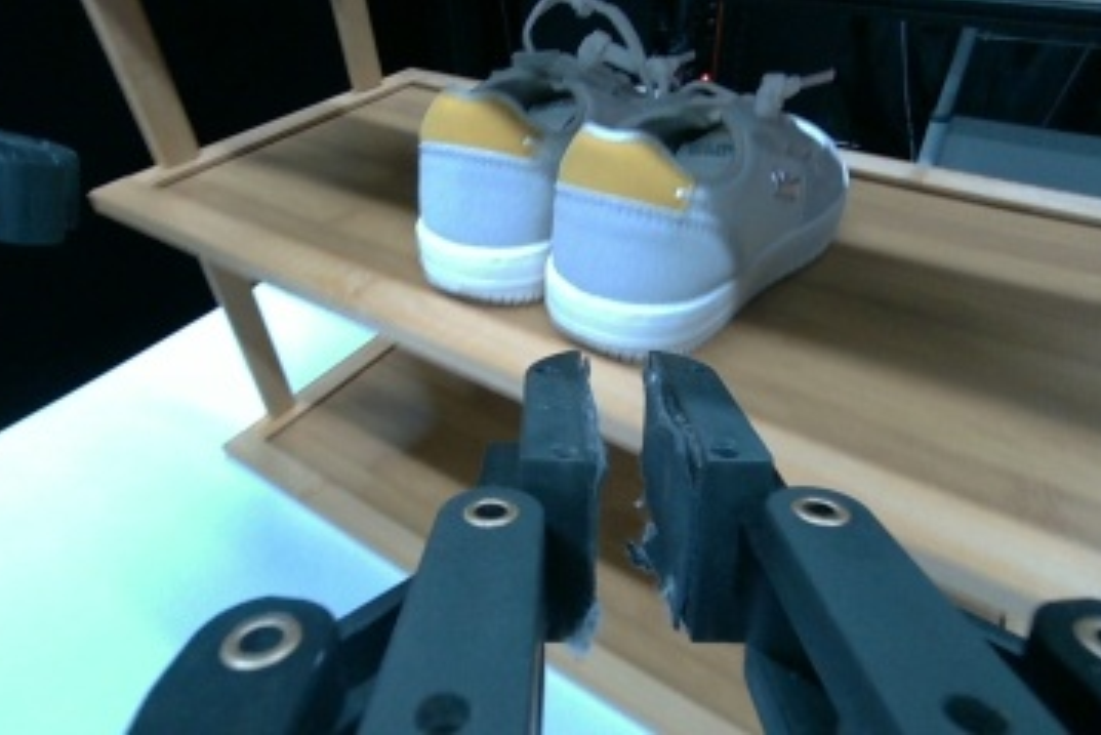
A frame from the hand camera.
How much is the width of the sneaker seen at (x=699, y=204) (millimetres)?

Something like 81 millimetres.

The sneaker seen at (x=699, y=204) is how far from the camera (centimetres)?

The sneaker seen at (x=699, y=204) sits about 18.7 centimetres away.

